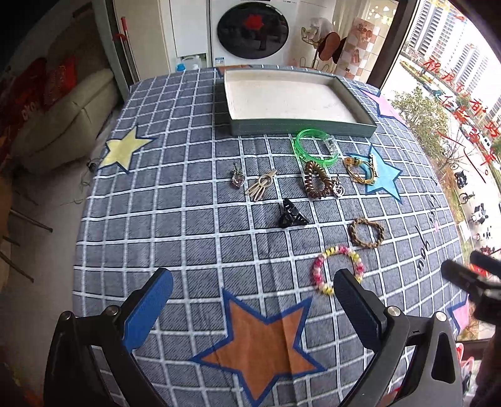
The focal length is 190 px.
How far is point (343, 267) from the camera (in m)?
0.224
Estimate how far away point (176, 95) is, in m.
0.355
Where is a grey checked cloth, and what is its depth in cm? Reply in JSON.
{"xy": [176, 213], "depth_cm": 24.2}
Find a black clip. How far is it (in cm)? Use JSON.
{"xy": [291, 216], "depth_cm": 23.0}
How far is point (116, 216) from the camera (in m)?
0.234
